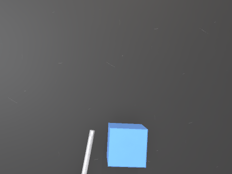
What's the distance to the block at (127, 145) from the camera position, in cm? It's about 35.4 centimetres away.
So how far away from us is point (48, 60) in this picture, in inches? The camera is 15.9 inches from point (48, 60).
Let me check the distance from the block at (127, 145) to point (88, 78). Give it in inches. Roughly 5.2 inches in a straight line.
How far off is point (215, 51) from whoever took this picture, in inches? Maybe 16.7 inches.
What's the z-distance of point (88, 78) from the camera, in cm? Maybe 40.8 centimetres.
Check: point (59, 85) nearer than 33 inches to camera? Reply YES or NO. YES
